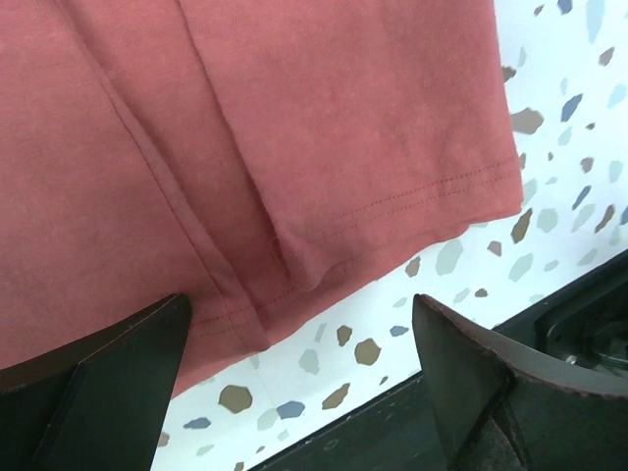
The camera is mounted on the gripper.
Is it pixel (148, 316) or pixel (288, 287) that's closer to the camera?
pixel (148, 316)
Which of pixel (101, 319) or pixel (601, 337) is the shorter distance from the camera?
pixel (101, 319)
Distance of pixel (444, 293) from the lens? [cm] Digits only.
21.0
